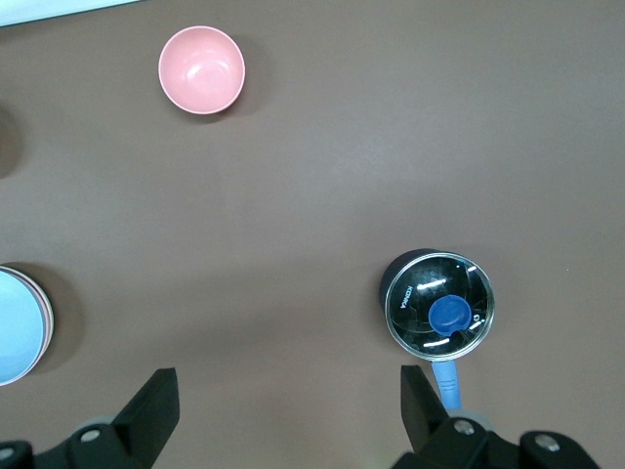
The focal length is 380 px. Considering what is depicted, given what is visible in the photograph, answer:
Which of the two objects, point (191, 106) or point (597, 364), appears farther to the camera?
point (597, 364)

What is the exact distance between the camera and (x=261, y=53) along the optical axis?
24.83 inches

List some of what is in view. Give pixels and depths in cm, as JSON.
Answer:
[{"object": "blue plate", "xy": [15, 329], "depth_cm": 65.1}]

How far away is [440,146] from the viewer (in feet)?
2.106

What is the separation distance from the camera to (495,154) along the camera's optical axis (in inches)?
25.29

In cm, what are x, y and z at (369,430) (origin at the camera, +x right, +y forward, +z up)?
(10.0, 68.9, -35.7)

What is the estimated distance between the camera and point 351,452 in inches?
27.31

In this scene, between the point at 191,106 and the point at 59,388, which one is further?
the point at 59,388

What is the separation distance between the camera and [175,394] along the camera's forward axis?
5.85 inches

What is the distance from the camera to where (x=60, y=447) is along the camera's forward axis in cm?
10.2

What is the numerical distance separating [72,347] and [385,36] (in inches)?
30.49

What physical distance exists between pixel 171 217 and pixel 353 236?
0.318 metres

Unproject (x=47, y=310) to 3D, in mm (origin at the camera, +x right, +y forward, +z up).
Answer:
(-459, 641, -127)

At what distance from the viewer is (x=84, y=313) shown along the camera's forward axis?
674 mm

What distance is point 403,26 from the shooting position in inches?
24.58

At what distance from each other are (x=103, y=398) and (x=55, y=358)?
0.113 m

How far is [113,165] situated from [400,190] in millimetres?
498
